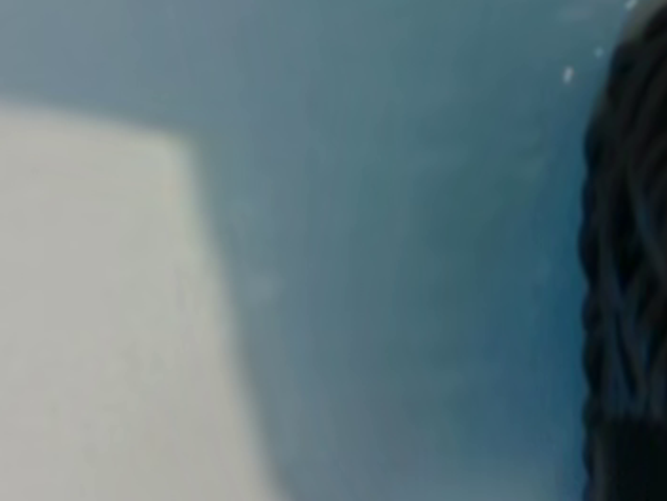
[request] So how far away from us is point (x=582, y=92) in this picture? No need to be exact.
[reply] 16 cm
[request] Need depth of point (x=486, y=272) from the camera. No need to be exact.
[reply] 18 cm
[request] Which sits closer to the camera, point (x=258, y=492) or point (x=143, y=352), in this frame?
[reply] Point (x=143, y=352)
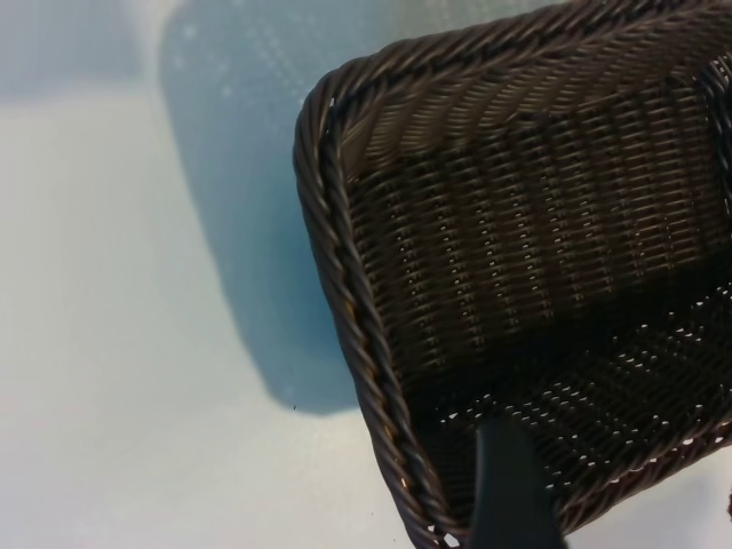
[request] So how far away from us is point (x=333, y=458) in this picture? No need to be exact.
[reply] 35 cm
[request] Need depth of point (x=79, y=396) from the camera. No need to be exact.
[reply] 29 cm
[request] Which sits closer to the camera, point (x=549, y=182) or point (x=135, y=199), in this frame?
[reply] Point (x=135, y=199)
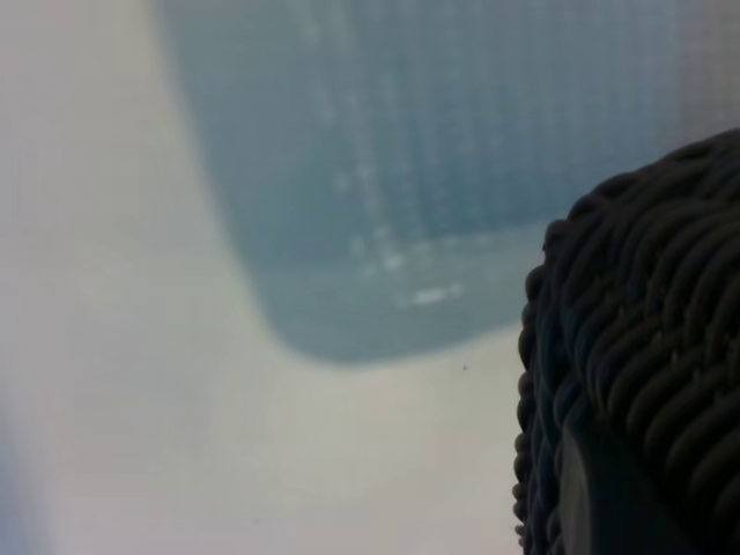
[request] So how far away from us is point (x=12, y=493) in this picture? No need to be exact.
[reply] 26 cm
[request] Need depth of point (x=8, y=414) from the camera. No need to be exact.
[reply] 24 cm
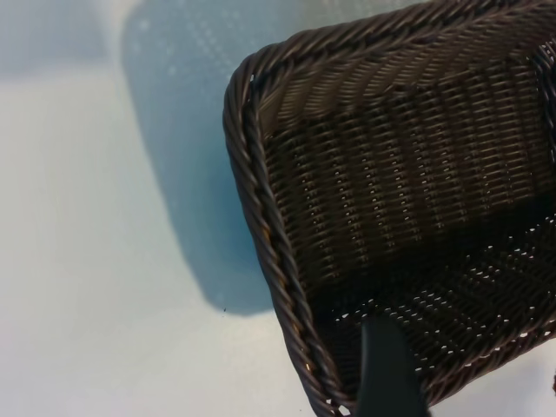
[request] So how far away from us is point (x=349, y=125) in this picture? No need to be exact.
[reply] 34 cm
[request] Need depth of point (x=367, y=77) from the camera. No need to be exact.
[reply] 30 cm
